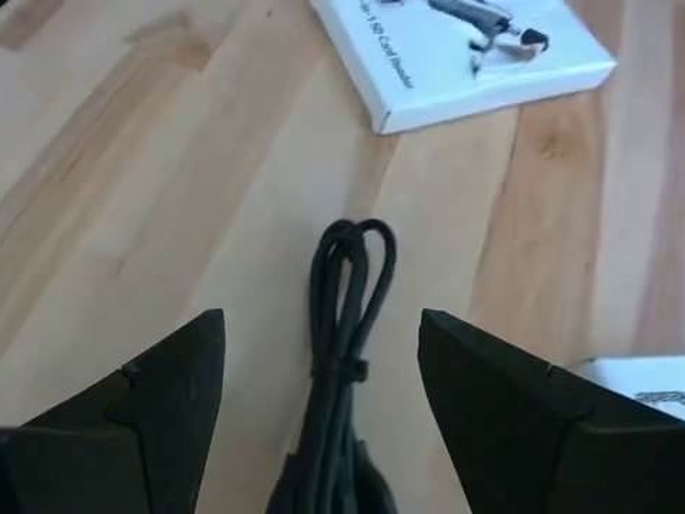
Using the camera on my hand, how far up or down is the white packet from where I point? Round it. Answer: 7 centimetres up.
